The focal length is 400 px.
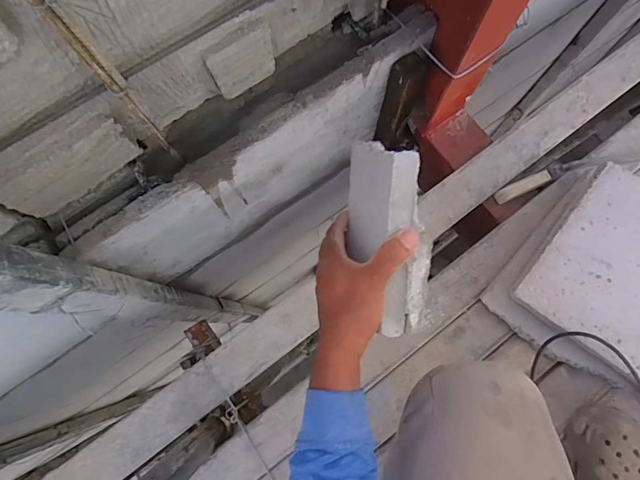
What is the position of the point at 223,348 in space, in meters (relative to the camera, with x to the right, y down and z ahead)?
(-0.166, 0.187, 0.690)

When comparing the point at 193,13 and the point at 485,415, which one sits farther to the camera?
the point at 193,13

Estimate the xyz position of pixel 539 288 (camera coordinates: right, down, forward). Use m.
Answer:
(0.336, 0.074, 0.614)

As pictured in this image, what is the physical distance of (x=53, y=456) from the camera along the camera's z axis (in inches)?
83.05

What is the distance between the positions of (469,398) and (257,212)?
0.59 metres

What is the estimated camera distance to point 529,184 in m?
0.74

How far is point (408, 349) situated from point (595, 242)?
13.16 inches

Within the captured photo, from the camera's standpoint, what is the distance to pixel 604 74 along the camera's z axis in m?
0.81

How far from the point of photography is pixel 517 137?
2.512 ft

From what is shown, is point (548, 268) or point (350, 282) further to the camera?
point (548, 268)

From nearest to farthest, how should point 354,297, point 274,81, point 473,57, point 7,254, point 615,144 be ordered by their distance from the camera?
1. point 354,297
2. point 7,254
3. point 473,57
4. point 274,81
5. point 615,144

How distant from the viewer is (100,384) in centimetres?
155.3

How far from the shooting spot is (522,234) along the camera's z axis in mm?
709

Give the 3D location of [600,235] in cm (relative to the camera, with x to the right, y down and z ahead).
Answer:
(43.1, -0.6, 61.6)

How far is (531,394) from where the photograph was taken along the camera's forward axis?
0.43 metres

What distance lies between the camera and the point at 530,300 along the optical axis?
2.018ft

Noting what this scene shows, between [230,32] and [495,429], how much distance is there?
55.3cm

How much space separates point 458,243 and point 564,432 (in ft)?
1.45

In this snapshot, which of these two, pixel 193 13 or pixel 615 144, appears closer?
pixel 193 13

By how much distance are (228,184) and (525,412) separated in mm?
530

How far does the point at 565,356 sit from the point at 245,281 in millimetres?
1026

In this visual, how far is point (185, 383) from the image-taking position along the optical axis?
2.249 ft

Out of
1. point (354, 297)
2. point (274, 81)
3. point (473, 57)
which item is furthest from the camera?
point (274, 81)
